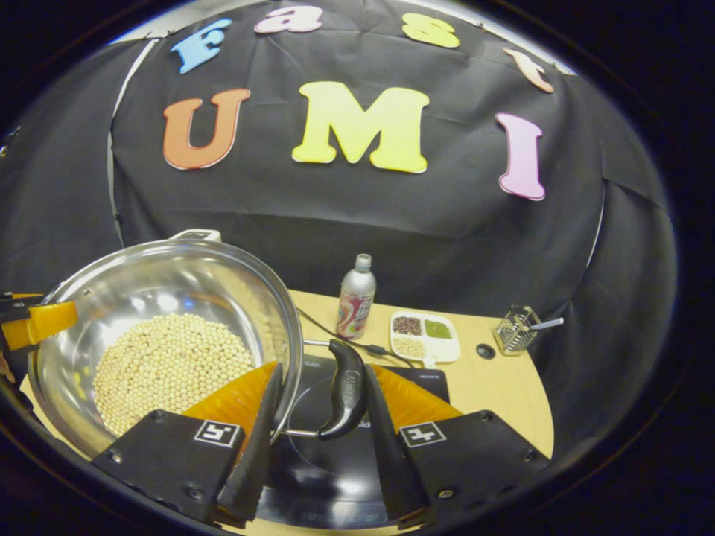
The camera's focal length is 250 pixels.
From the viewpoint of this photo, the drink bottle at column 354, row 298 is 17 inches away.
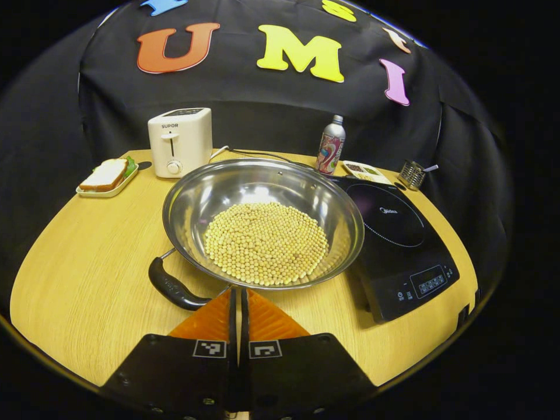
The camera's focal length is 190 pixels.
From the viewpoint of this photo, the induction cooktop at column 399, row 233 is 11 inches away.
